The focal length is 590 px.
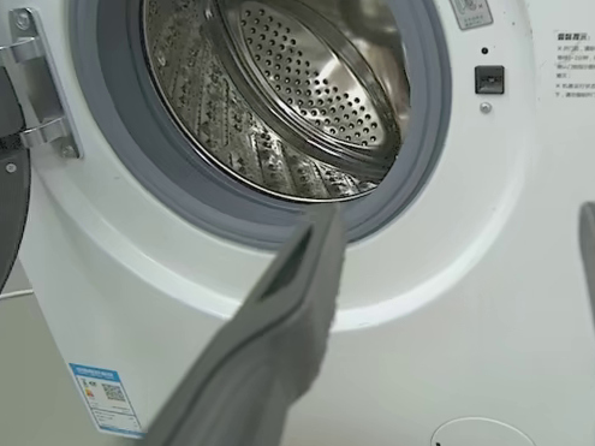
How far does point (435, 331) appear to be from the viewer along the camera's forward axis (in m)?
0.543

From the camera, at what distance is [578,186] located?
1.367 ft

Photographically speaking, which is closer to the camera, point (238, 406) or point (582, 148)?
point (238, 406)

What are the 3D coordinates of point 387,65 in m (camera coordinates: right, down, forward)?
(0.125, -0.226, 0.843)

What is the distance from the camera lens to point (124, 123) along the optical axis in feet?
1.981

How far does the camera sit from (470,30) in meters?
0.415

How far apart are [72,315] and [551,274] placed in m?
0.524

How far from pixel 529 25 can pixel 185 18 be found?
598 millimetres

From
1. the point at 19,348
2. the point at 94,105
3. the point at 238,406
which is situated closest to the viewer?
the point at 238,406

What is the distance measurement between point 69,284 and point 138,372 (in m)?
0.125

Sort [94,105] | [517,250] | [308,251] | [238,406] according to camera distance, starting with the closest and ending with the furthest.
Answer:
[238,406]
[308,251]
[517,250]
[94,105]

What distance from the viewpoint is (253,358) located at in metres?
0.083

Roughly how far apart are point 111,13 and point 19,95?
0.360 ft

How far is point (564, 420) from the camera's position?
53.7 cm

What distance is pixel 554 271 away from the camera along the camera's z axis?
1.513ft

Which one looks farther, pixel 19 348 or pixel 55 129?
pixel 19 348

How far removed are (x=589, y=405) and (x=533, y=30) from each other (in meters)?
0.350

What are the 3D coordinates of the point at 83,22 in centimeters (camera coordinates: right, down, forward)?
(-18.0, -17.3, 56.0)

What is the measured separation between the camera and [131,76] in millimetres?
615

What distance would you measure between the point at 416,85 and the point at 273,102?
1.681 ft

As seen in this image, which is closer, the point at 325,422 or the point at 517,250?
the point at 517,250

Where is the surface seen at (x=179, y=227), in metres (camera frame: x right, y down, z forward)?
(-0.112, 0.004, 0.633)

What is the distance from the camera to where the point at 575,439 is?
54.5cm
